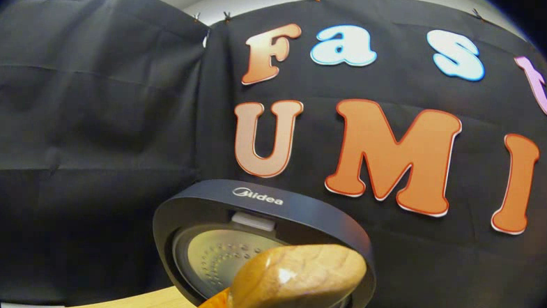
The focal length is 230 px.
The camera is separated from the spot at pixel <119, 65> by 74.1 centimeters.
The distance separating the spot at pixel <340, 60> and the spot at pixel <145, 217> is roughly 108.8 centimeters.
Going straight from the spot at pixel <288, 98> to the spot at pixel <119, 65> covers 75.4 centimeters.
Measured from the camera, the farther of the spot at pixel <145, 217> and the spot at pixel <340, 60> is the spot at pixel <145, 217>.
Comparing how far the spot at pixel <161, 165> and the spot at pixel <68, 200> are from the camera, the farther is the spot at pixel <161, 165>.
